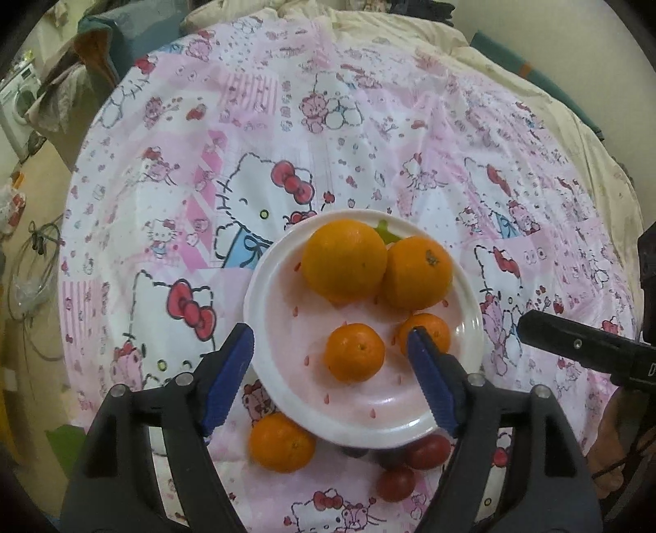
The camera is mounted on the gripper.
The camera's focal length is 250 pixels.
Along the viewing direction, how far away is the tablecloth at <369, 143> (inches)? 10.5
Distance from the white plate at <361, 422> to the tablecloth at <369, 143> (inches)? 10.9
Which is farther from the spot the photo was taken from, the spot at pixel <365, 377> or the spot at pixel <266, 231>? spot at pixel <266, 231>
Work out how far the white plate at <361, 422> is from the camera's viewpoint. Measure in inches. 5.9
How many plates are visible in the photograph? One plate.
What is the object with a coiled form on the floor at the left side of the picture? It is a dark, coiled cable or cord.
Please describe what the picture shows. The picture shows a robotic gripper with blue pads positioned over a round plate of orange citrus fruit, with another orange fruit and several small dark red fruits lying beside it on a pink and white cloth printed with cartoon cats.
